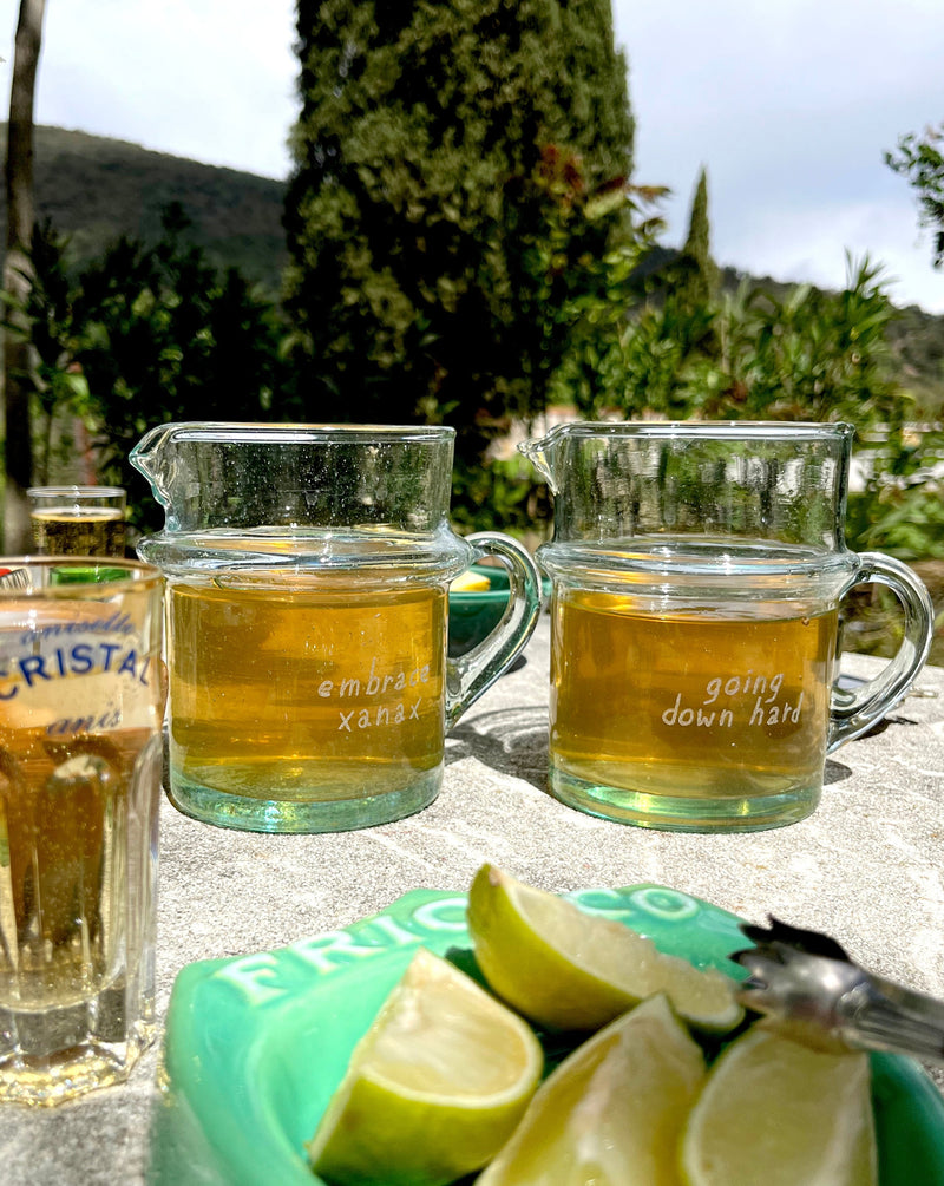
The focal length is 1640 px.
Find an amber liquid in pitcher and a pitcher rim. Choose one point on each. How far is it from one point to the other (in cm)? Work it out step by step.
Amber liquid in pitcher: pixel (690, 696), depth: about 46.6 cm
Pitcher rim: pixel (707, 430), depth: about 47.0 cm
Difference in the image plane: about 7.7 cm
Depth difference = 47.0 - 46.6 = 0.4 cm
Straight-line distance = sqrt(difference in the image plane^2 + depth difference^2) = sqrt(7.7^2 + 0.4^2) = 7.7 cm
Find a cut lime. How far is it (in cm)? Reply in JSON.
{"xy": [581, 962], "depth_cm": 34.4}
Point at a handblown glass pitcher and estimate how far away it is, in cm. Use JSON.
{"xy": [705, 618], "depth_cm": 46.7}
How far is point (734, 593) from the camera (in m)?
0.469
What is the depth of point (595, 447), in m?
0.486
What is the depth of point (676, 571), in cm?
47.0
